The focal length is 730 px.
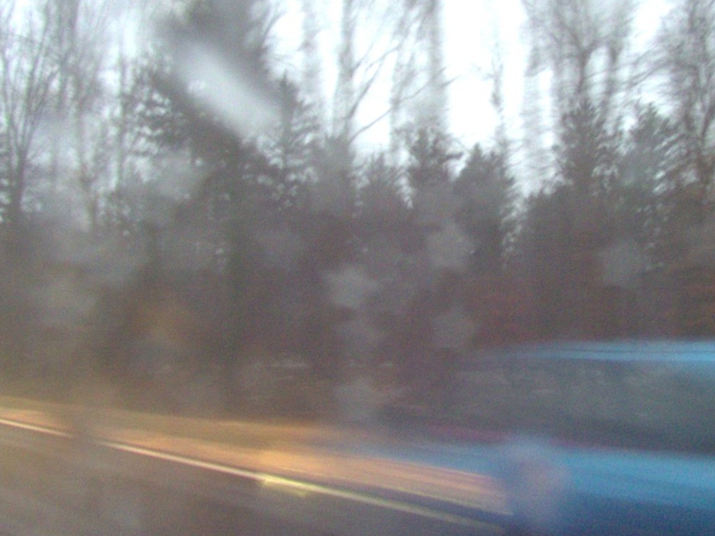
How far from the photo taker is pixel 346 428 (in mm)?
14751

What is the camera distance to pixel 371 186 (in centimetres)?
1876

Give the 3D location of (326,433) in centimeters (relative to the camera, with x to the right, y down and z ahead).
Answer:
(-64, 349, 1562)

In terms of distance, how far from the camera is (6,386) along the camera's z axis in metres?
29.8

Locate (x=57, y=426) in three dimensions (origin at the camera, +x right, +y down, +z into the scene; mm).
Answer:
(-4938, 2566, 12269)

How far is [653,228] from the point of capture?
14.2 m

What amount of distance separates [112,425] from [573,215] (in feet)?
42.2

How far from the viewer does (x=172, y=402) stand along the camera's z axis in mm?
18934

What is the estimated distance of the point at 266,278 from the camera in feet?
66.6

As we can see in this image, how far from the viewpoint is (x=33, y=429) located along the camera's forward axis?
1149 cm

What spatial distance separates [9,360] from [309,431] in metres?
24.8

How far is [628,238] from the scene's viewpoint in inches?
588

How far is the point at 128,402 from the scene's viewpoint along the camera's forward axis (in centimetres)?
1964

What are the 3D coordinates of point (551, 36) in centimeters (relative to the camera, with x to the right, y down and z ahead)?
(43, -49, 160)
